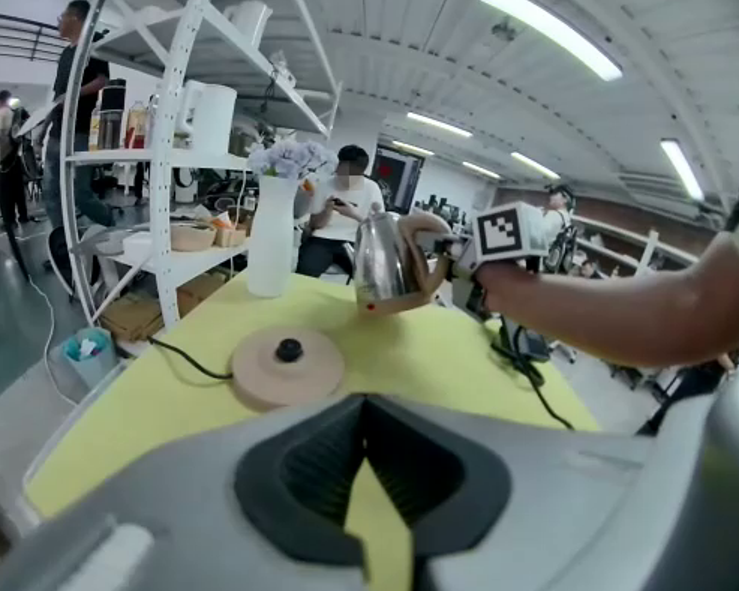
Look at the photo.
Q1. What's the camera depth reading for pixel 507,239?
A1. About 24.7 cm.

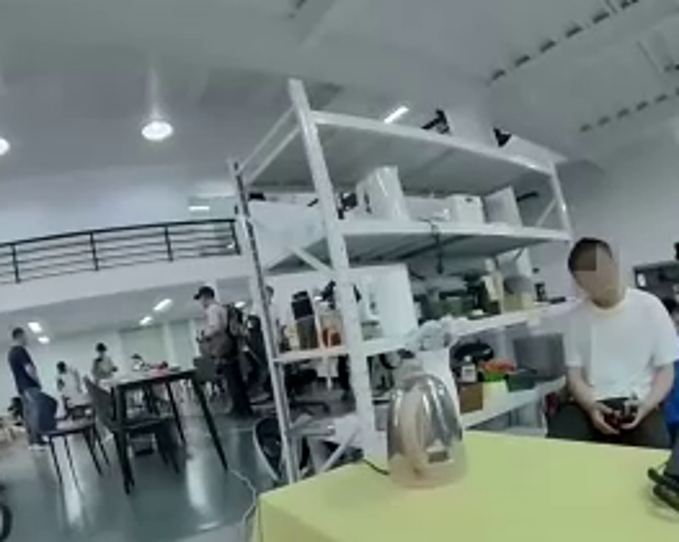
Q2. What's the camera depth reading for pixel 540,372?
A2. About 225.6 cm.

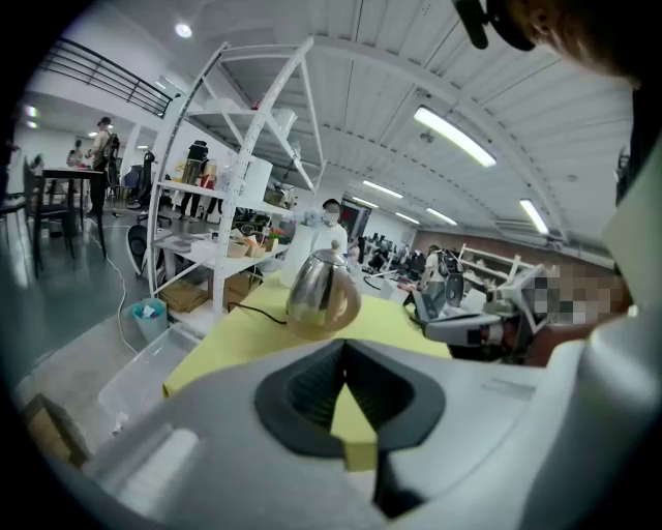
Q3. What's the camera depth reading for pixel 351,154?
A3. About 350.8 cm.

